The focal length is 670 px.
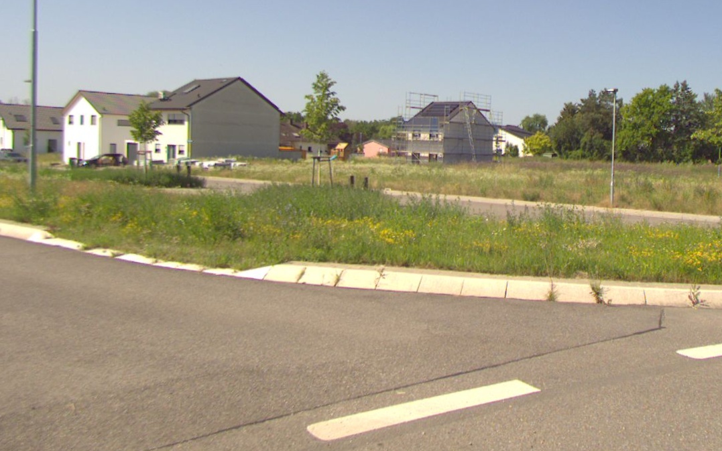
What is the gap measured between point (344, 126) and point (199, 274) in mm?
16845

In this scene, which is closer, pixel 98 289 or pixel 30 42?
pixel 98 289

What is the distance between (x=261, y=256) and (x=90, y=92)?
77.2 m

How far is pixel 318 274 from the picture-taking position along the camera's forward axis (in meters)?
8.24

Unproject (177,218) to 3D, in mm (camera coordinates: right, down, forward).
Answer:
(-2933, -133, 11515)

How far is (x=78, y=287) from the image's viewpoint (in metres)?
7.93

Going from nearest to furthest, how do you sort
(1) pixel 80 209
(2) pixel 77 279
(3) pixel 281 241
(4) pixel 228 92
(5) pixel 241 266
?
(2) pixel 77 279
(5) pixel 241 266
(3) pixel 281 241
(1) pixel 80 209
(4) pixel 228 92

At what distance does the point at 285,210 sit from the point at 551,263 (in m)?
4.73

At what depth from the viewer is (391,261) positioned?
8.58 m

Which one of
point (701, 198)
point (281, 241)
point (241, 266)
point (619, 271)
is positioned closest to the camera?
point (619, 271)

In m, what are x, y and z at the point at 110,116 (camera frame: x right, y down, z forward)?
(-26.87, -11.58, 76.97)

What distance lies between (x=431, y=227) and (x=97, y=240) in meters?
5.25

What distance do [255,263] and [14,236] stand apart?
587 centimetres

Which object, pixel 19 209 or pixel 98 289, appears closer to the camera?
pixel 98 289

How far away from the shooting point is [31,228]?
12.8 metres

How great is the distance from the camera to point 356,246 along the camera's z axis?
8969 mm

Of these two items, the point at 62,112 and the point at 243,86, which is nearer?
the point at 243,86

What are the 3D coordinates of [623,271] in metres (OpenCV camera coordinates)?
(3.08, 0.53, 7.51)

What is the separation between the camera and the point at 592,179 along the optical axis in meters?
31.8

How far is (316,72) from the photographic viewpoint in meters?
24.5

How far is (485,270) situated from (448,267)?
48 centimetres

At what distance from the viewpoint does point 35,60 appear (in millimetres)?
15986

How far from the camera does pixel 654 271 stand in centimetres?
748
